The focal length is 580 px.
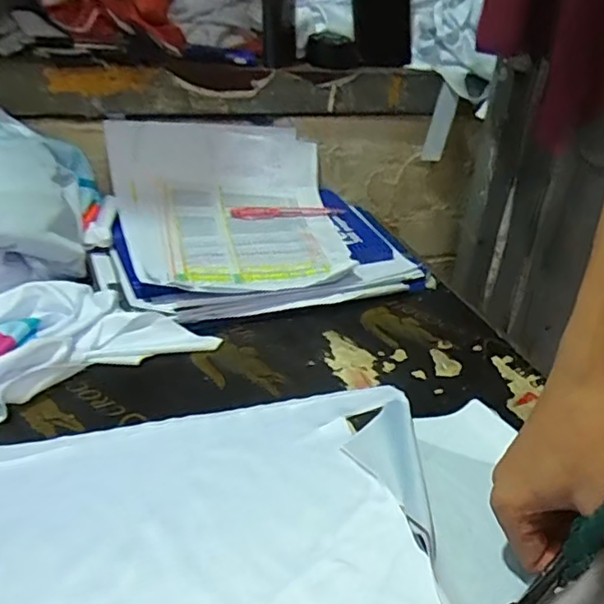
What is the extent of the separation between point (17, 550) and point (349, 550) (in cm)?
20.0

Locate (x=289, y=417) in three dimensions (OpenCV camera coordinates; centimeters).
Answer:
(-0.9, 9.4, 46.4)

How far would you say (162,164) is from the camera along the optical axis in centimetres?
72.3

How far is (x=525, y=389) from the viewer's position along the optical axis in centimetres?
49.7

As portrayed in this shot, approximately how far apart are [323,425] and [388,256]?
0.291m

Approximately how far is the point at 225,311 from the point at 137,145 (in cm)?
24.1

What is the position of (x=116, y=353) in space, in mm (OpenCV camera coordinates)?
(-157, 50, 528)

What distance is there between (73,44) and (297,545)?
0.565m

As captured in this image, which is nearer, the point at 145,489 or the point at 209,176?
the point at 145,489

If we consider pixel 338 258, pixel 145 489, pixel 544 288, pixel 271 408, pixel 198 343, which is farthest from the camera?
pixel 544 288

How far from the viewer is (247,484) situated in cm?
40.1

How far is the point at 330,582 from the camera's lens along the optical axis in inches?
12.89

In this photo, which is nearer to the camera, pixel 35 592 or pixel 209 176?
pixel 35 592

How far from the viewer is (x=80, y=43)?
684mm

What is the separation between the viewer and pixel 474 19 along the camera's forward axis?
0.774 meters

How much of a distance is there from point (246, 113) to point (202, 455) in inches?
17.40

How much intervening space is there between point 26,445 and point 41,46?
0.419m

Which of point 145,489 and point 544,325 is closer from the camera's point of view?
point 145,489

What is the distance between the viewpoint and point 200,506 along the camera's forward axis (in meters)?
0.382

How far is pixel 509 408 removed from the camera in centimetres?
47.8

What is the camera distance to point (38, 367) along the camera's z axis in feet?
1.586

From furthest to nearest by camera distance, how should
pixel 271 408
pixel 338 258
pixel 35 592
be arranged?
pixel 338 258, pixel 271 408, pixel 35 592

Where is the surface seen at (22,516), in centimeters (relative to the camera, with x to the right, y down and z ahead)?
(-17.6, 13.9, 37.9)
